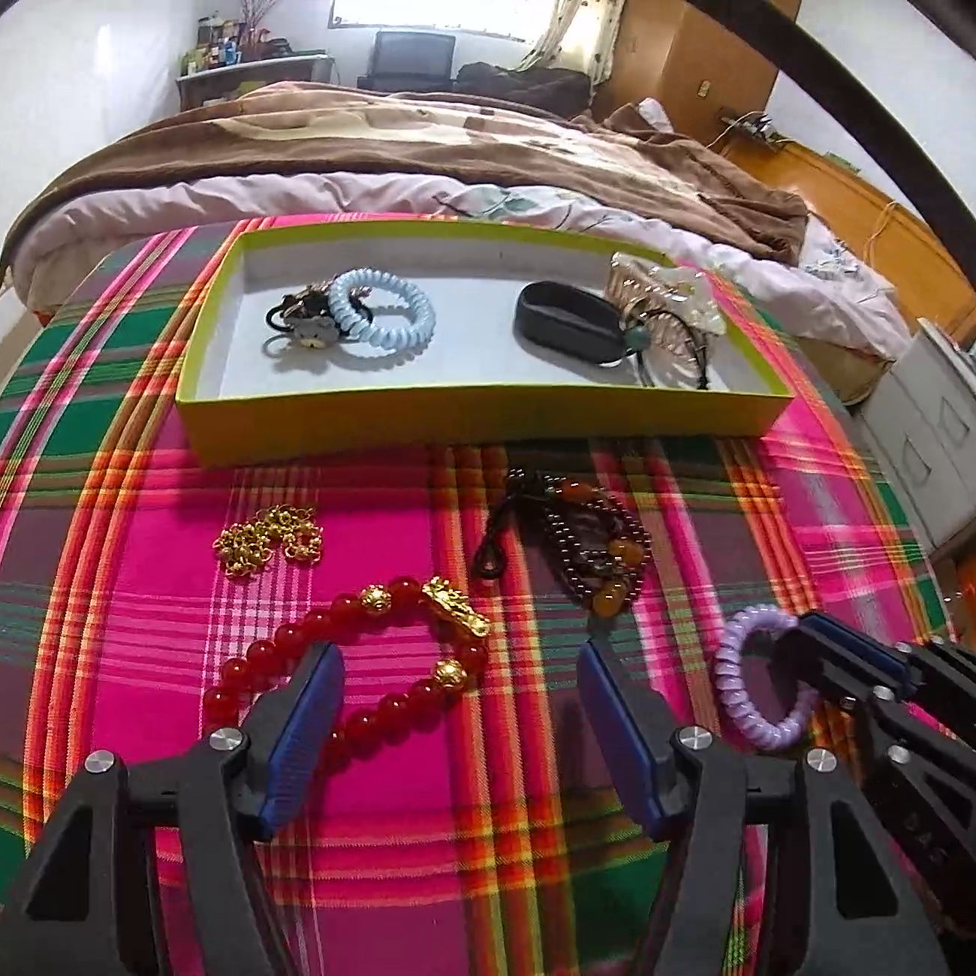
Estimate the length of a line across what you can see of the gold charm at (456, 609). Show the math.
Actual span ≈ 2.3 cm
Edge pixels: (426, 583), (486, 635)
Apparent span = √((486 − 426)² + (635 − 583)²) = 79 px
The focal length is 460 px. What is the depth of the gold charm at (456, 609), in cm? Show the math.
Depth = focal length × actual span / apparent span = 460 × 2.3 / 79 = 13.4 cm
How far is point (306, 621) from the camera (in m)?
0.125
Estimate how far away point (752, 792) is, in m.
0.062
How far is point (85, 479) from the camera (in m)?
0.141
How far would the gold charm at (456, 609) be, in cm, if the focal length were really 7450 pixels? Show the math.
Depth = focal length × actual span / apparent span = 7450 × 2.3 / 79 = 216.9 cm
